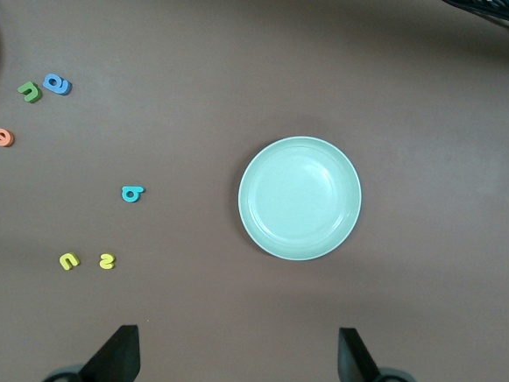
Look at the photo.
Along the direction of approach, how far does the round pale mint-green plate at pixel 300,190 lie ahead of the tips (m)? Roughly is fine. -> 0.40 m.
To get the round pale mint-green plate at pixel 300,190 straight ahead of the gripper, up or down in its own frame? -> Up.
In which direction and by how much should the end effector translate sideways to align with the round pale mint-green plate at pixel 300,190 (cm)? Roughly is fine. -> Right by 7 cm.
